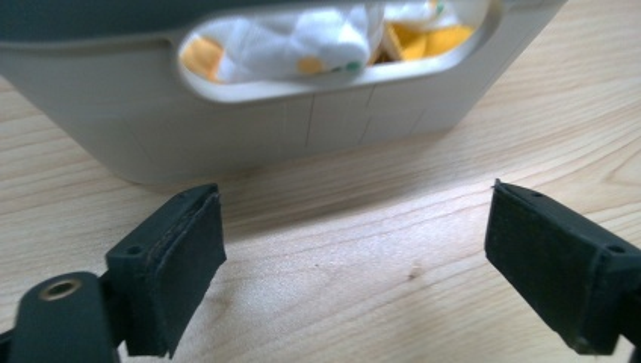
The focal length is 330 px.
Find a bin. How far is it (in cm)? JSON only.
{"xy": [173, 127], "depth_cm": 9.8}
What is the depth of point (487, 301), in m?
0.124
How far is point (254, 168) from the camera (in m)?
0.141
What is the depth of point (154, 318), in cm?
6.3
